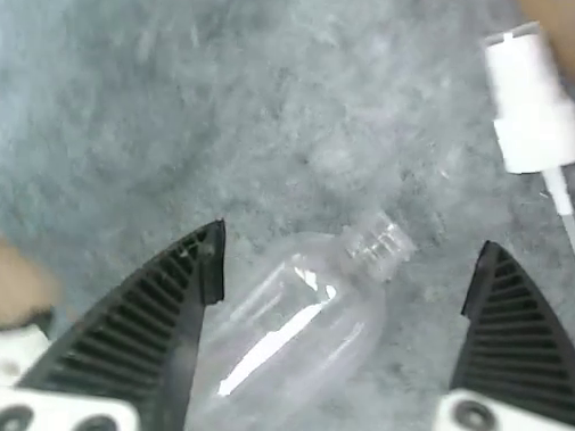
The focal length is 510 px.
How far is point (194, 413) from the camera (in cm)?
18.5
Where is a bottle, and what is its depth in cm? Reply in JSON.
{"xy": [301, 325], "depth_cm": 18.0}
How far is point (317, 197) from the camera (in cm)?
17.5
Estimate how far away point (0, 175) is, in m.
0.18
